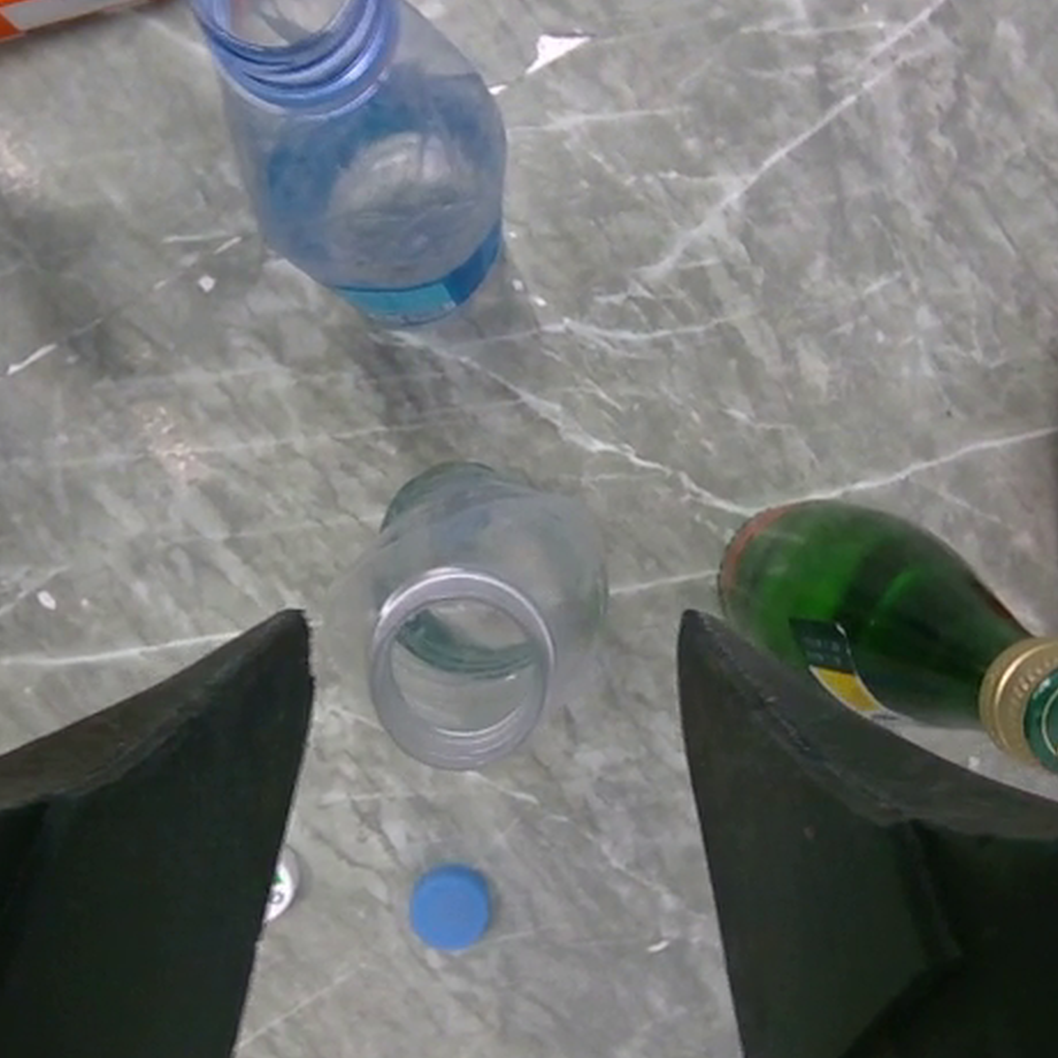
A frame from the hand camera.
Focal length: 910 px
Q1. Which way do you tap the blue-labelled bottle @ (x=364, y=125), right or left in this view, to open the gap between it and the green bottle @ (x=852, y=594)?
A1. left

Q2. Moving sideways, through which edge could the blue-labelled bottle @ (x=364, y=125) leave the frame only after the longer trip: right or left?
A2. right

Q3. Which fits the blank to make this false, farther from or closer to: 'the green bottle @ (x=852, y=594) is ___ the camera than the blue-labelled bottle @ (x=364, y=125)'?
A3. closer to

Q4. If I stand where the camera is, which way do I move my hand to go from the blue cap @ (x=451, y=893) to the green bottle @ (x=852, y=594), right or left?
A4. right

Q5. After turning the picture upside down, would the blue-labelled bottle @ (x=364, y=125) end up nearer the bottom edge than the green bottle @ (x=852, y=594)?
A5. yes

